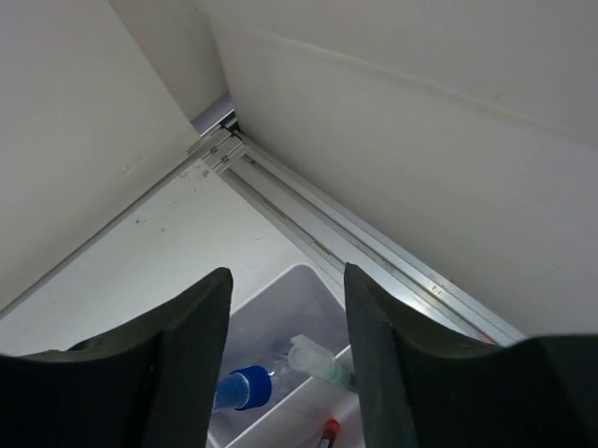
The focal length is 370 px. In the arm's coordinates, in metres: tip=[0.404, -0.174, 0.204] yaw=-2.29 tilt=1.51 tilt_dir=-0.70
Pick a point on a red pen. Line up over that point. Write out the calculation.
Red pen: pixel (333, 427)
Going straight down, the gripper lands at: (363, 383)
Offset right in the image ≈ -0.022 m
Offset up in the image ≈ -0.033 m
Image right, in the arm's axes = (cos(yaw), sin(yaw)) = (cos(-2.29), sin(-2.29)) = (-0.659, -0.752)
Image up, in the arm's axes = (-sin(yaw), cos(yaw)) = (0.752, -0.659)
Move = offset right · image right + offset up · image up = -0.022 · (-0.659, -0.752) + (-0.033) · (0.752, -0.659) = (-0.010, 0.038) m
Target = tip + move = (0.404, -0.174) + (-0.010, 0.038) = (0.394, -0.136) m
Distance to move = √((-0.010)² + 0.038²) = 0.039 m
Lined up already (within 0.02 m)? 0.039 ≥ 0.02, so no
